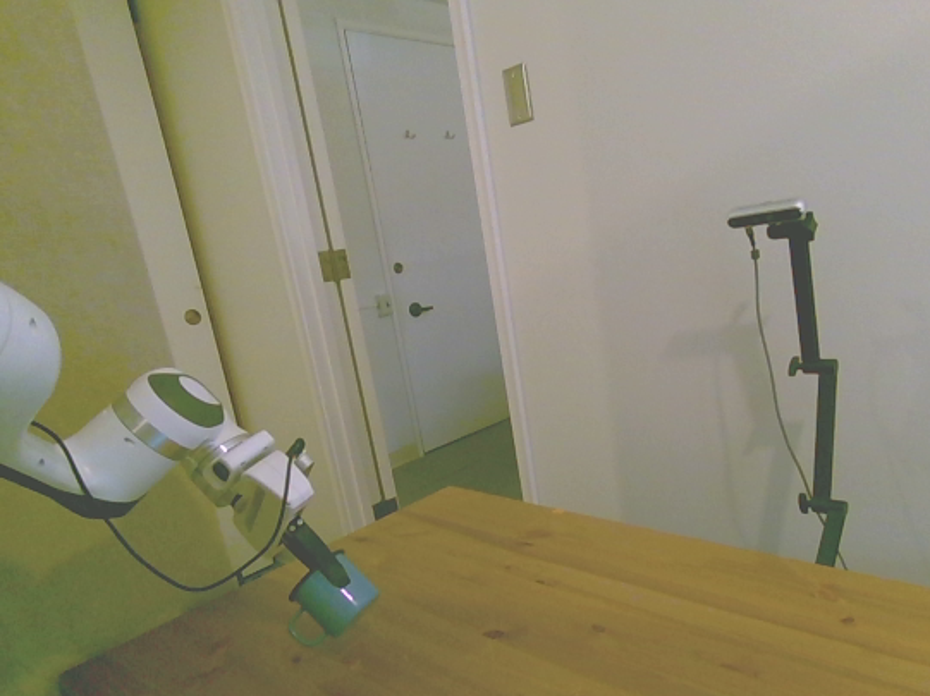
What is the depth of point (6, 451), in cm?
59.6
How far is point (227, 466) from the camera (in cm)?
77.7
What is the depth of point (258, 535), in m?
0.881
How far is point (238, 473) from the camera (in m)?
0.787
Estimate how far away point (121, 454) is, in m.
0.723
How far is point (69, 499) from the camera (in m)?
0.703
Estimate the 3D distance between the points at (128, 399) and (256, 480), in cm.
15.8
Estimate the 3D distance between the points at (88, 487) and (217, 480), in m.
0.130
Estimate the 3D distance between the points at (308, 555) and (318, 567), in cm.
2.0
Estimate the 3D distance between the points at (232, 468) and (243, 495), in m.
0.063
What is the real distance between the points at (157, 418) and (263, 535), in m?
0.214
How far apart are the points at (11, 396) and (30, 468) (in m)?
0.131
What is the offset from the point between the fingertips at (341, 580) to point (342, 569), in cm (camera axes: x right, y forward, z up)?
0.3, -0.2, 1.4
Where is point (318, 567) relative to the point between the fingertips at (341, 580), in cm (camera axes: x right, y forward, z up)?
-2.5, -1.0, 1.8
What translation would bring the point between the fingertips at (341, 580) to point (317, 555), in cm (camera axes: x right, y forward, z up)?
-2.5, -1.5, 3.4
